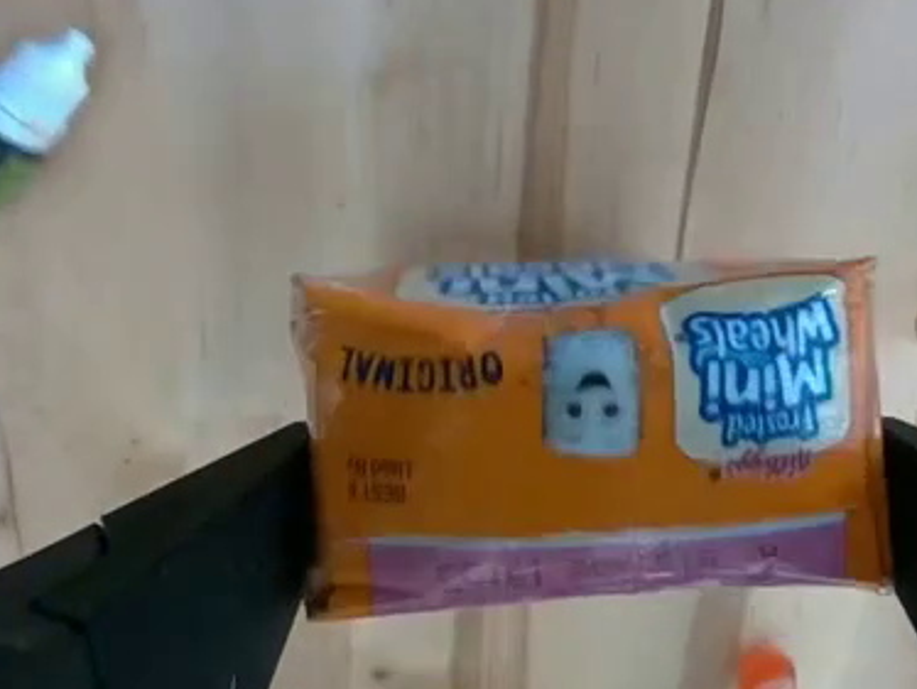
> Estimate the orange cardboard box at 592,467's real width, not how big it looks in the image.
In reality, the orange cardboard box at 592,467 is 4.0 cm wide.
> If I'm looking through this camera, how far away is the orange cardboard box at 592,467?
From the lens, the orange cardboard box at 592,467 is about 9.0 cm away.
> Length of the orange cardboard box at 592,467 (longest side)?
The actual length of the orange cardboard box at 592,467 is close to 6.6 cm.
